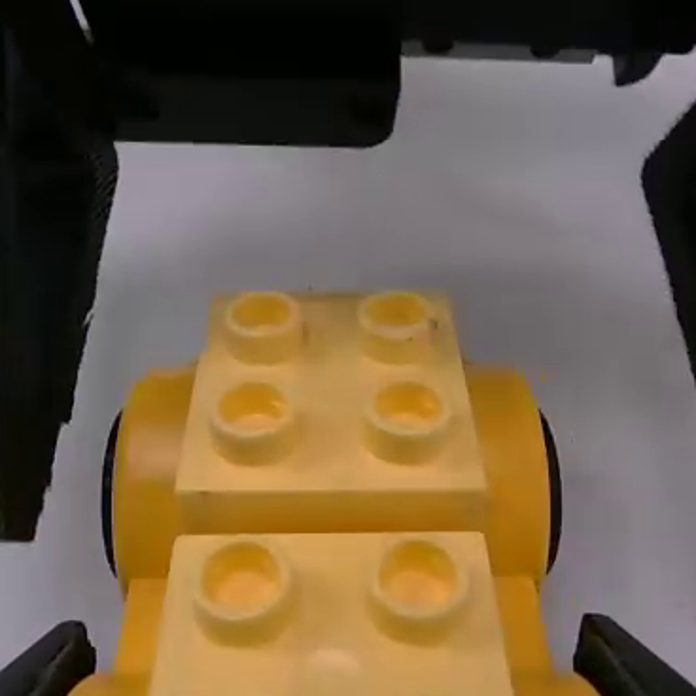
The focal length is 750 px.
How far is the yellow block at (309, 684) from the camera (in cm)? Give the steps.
True size ≈ 3.2 cm
Endpoints: (152, 684), (511, 684)
Apparent size = 511 - 152 = 359 px
Distance from the camera = focal length · true size / apparent size = 750 · 3.2 / 359 = 6.7 cm
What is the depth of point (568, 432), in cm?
14.3
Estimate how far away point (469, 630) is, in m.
0.069
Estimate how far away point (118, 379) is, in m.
0.151
